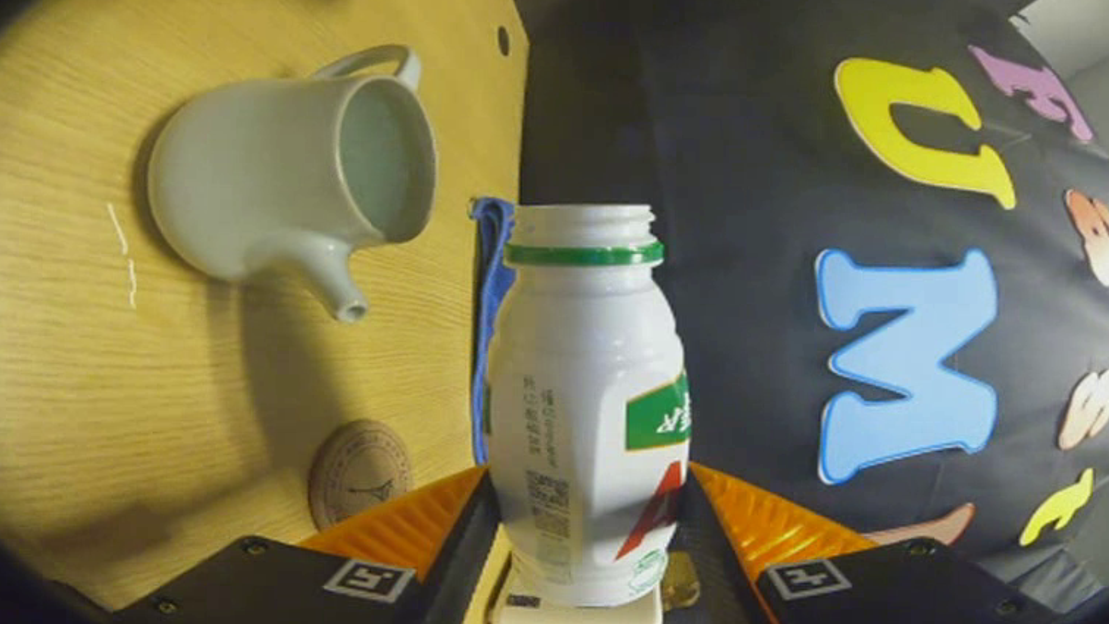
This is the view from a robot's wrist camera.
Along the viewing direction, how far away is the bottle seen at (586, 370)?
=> 0.105 metres or so.
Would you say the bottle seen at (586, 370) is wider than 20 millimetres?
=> yes
